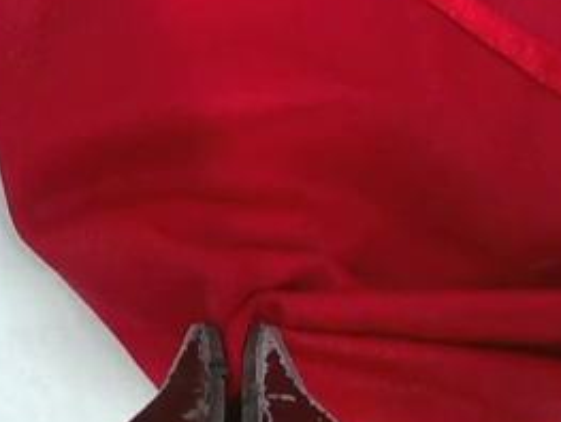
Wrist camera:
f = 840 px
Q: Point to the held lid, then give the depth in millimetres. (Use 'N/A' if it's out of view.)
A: N/A
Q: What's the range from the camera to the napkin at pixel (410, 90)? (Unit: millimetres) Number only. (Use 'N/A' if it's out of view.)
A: 183
